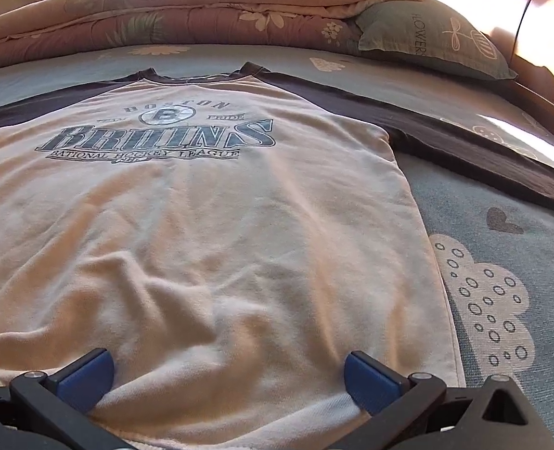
Q1. Depth reading at the cream sweatshirt near (186, 230)? In mm, please. Reply in plain English.
A1. Somewhere near 207 mm.

Q2. Which has more distance from the camera: the pillow near (430, 43) or the bed near (531, 286)? Reply in plain English.
A2. My answer is the pillow.

Q3. What's the camera depth reading for the rolled quilt near (171, 13)? In mm, please. Reply in plain English.
A3. Depth: 844 mm.

Q4. what depth is the surface at (15, 162) at
In mm, please. Reply in plain English.
A4. Roughly 270 mm.

Q5. depth of the surface at (138, 388)
In mm, please. Reply in plain English.
A5. Approximately 120 mm.

Q6. is the surface at (264, 44) behind the surface at (385, 152) depth-wise
(yes/no)
A6. yes

Q7. Tell me which of the surface at (261, 77) and the surface at (77, 117) is more distant from the lens. Reply in plain English.
A7. Farther: the surface at (261, 77)

Q8. The surface at (337, 181) — depth? In mm, please. Reply in plain English.
A8. Roughly 267 mm from the viewpoint.

